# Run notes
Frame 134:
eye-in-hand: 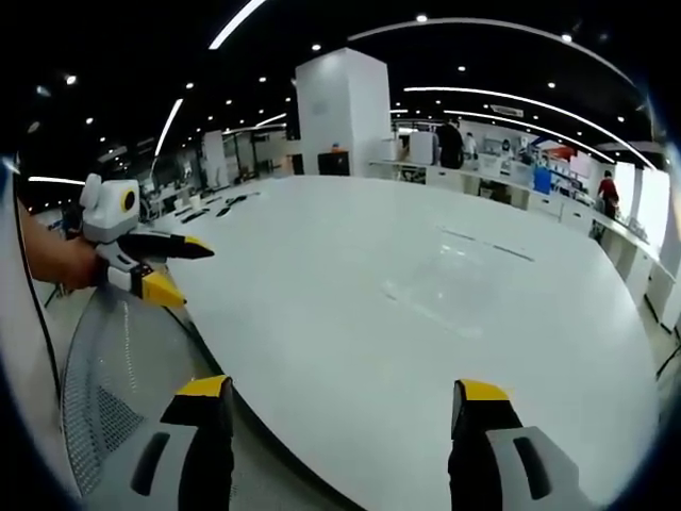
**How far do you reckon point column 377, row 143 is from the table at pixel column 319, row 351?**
They're about 3365 mm apart.

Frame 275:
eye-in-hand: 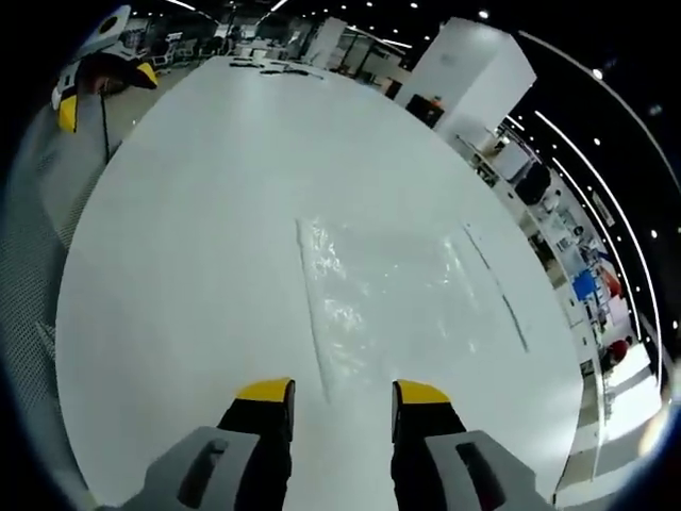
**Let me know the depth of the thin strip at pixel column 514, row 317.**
Estimated at 308 mm.

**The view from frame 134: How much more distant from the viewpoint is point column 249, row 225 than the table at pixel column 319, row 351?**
427 mm, approximately.

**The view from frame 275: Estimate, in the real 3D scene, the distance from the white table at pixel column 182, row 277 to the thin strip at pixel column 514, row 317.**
It's about 465 mm.

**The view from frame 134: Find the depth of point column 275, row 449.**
Around 159 mm.

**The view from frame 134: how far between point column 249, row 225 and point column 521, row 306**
I get 756 mm.

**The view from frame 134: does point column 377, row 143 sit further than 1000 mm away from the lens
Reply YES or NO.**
YES

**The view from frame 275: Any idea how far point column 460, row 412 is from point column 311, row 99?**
Estimated: 723 mm.

